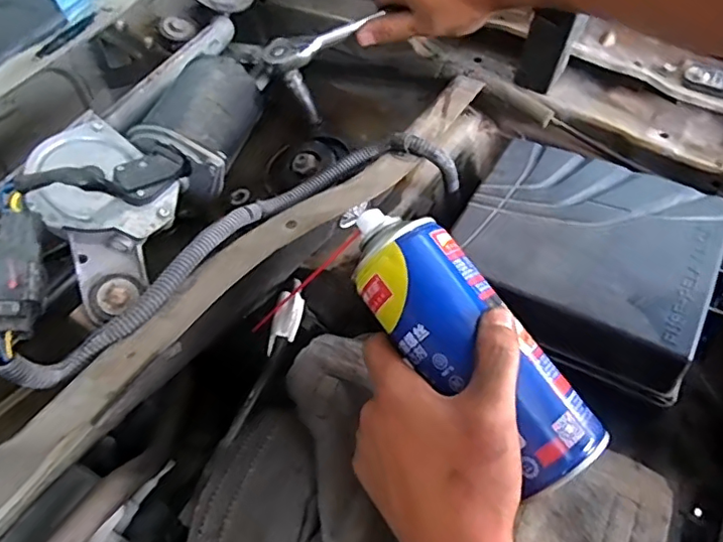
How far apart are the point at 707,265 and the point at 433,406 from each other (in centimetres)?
23.1

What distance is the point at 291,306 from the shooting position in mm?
400

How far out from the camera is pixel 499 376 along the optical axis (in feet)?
0.901

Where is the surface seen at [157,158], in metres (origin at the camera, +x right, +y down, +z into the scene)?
(-0.121, -0.067, 0.341)

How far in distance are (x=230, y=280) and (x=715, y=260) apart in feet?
1.063

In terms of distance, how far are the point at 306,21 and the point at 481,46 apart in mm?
181

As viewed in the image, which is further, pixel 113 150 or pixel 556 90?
pixel 556 90

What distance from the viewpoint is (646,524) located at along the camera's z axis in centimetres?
31.8

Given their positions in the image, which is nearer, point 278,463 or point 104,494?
point 104,494

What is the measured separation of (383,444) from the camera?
0.303m

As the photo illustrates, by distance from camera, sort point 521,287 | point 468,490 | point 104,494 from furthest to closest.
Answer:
point 521,287, point 104,494, point 468,490

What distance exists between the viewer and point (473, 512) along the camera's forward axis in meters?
0.266

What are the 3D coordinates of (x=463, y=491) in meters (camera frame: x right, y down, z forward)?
(0.049, 0.106, 0.270)

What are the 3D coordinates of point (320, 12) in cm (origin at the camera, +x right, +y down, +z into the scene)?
(-4.0, -25.5, 55.9)

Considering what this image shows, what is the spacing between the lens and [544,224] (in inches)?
16.44

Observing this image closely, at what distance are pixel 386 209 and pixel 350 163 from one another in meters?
0.064

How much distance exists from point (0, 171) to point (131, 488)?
280 millimetres

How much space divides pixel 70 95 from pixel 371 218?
311 millimetres

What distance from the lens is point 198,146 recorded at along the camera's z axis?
347mm

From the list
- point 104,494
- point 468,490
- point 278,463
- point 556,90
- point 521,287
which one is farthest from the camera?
point 556,90

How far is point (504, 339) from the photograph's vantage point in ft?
0.928

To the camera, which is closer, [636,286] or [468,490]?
[468,490]

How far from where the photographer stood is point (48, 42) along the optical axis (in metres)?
0.353
